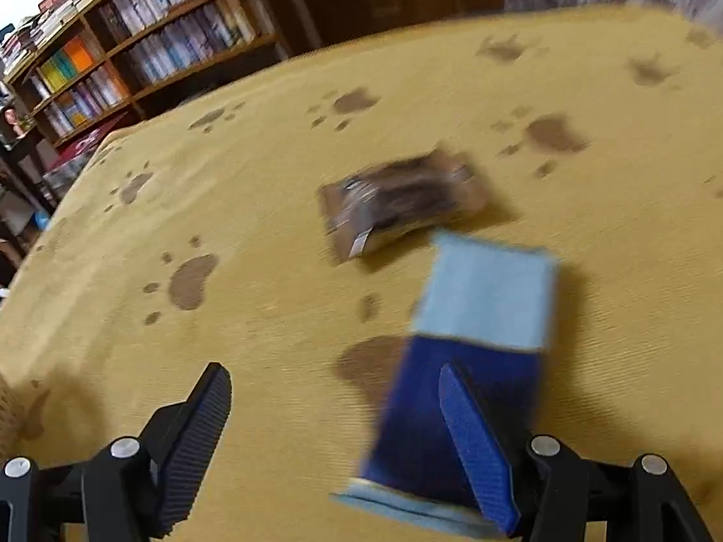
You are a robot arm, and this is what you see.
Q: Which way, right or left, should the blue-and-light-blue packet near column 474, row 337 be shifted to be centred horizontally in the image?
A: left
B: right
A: A
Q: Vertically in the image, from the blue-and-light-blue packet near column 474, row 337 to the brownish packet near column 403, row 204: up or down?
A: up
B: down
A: A
